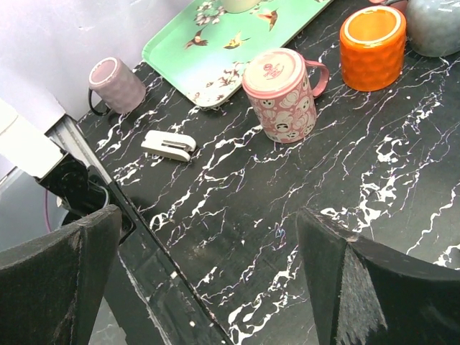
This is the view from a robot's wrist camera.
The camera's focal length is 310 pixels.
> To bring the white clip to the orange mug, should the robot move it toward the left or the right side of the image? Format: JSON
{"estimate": "right"}
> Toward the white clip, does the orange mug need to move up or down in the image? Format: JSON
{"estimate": "down"}
